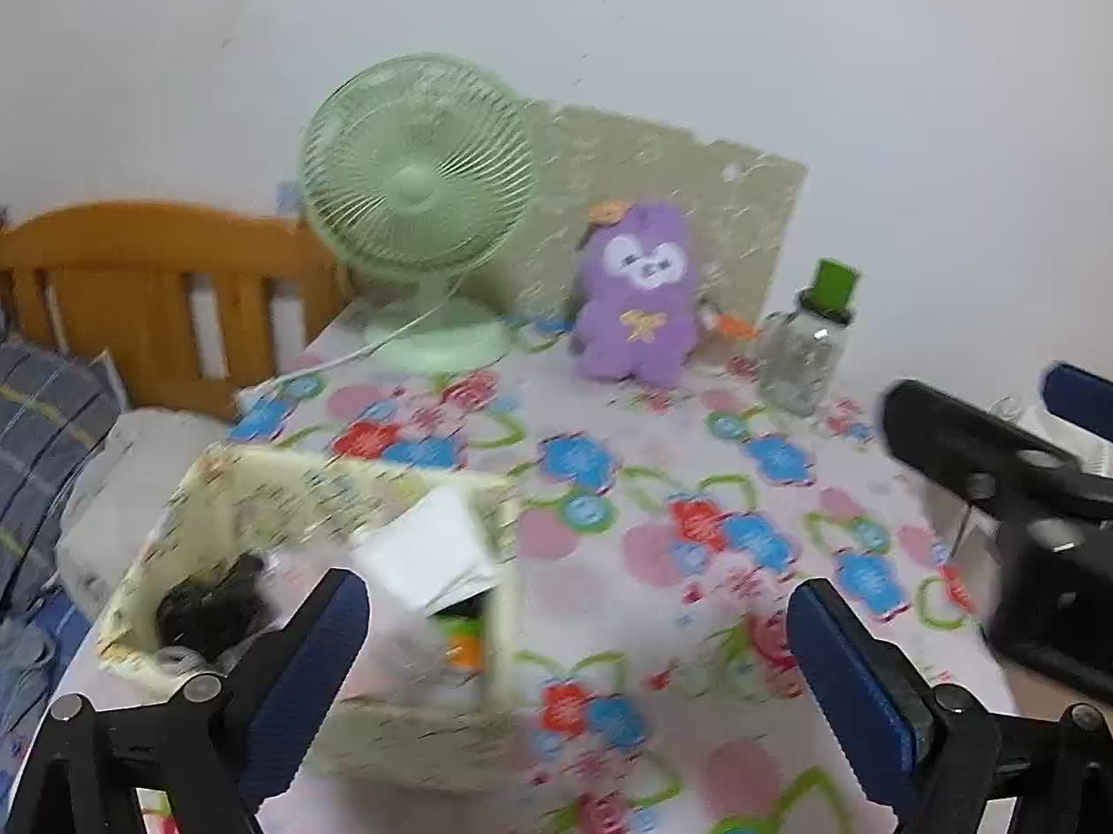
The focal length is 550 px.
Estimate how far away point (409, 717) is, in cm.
18.8
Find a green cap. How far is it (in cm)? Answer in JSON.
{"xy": [834, 287], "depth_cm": 56.7}
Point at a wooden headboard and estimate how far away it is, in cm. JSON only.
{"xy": [150, 284], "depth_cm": 67.9}
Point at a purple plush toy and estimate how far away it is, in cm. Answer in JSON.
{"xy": [640, 297], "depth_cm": 60.2}
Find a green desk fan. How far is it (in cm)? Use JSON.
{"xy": [417, 204], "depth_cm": 43.5}
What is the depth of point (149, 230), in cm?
62.6
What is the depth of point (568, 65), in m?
0.558
